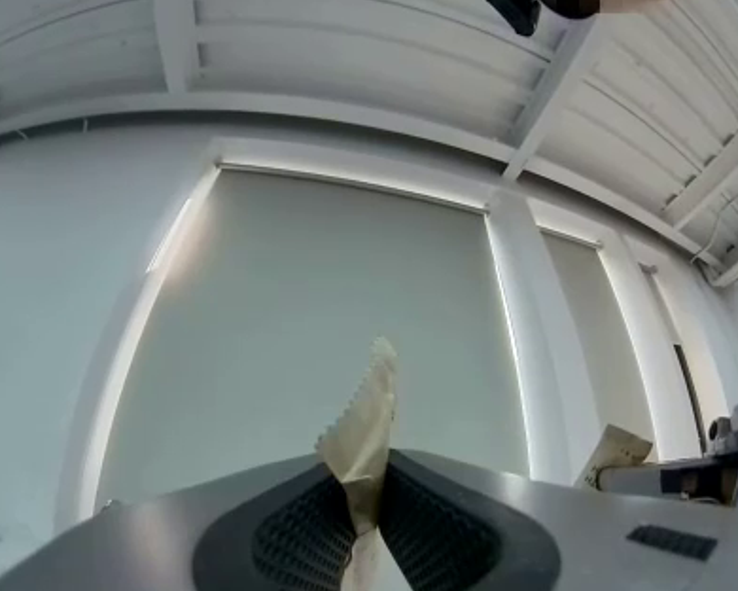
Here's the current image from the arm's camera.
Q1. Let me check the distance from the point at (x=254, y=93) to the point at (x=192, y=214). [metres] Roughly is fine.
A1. Roughly 0.70 metres.

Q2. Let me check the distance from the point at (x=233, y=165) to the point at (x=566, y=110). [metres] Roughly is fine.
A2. Roughly 2.05 metres.

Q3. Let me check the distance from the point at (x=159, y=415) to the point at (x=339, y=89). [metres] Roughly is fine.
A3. Roughly 1.78 metres.

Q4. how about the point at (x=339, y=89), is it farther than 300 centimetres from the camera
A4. No.

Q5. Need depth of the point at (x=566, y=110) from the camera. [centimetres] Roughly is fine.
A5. Roughly 144 centimetres.

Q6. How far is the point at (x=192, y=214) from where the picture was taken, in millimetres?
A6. Roughly 1236 millimetres.

